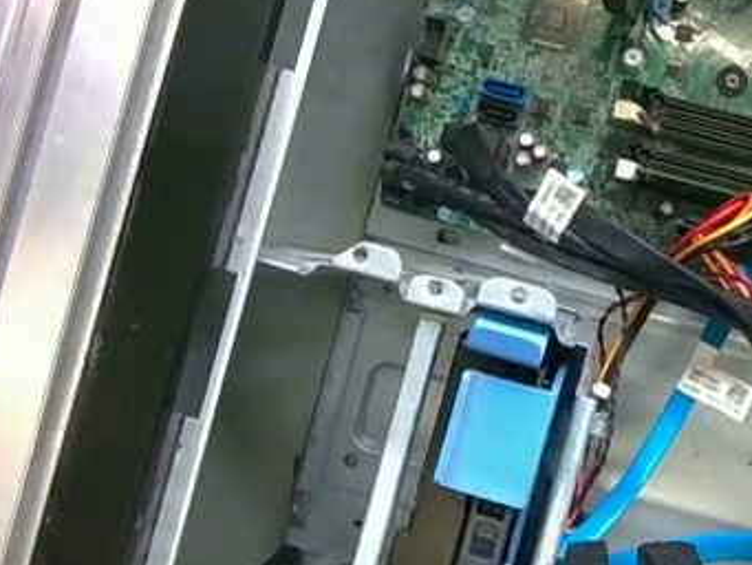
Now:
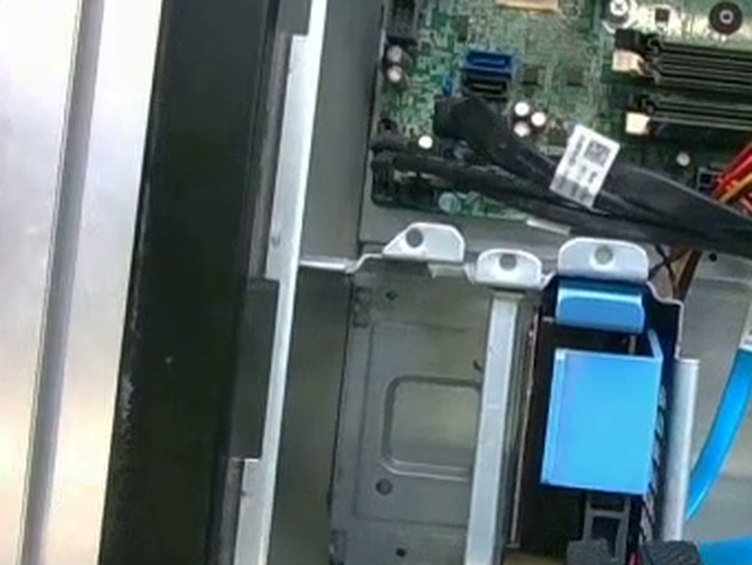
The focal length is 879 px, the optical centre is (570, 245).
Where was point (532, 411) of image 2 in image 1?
[438, 420]
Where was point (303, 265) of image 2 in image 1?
[261, 263]
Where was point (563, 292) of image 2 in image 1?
[479, 322]
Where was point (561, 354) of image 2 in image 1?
[468, 375]
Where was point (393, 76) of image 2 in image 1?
[415, 91]
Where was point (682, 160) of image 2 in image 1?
[666, 209]
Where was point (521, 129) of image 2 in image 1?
[522, 157]
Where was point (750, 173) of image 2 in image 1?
[708, 234]
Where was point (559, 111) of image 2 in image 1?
[562, 146]
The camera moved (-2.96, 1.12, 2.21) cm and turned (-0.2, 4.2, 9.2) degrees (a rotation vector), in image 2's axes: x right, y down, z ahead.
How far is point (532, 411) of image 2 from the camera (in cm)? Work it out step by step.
In image 1: (438, 420)
Lens distortion: small
Without the rotation = (438, 420) rotated by (0.2, -4.2, -9.2) degrees = (402, 443)
Parallax in x = 402 - 532 = -130 px
Pixels from centre = 402 - 570 = -168 px
Depth = (focal length * move right - pixels from centre * move ahead) / parallax = (879 * (-2.96) - (-168) * 2.21) / (-130) = (-2601.84 - (-371.28)) / (-130) = -2230.56 / (-130) = 17.2 cm
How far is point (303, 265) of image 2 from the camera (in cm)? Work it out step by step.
In image 1: (261, 263)
Lens distortion: small
Without the rotation = (261, 263) rotated by (0.2, -4.2, -9.2) degrees = (194, 316)
Parallax in x = 194 - 303 = -109 px
Pixels from centre = 194 - 570 = -376 px
Depth = (focal length * move right - pixels from centre * move ahead) / parallax = (879 * (-2.96) - (-376) * 2.21) / (-109) = (-2601.84 - (-830.96)) / (-109) = -1770.88 / (-109) = 16.2 cm
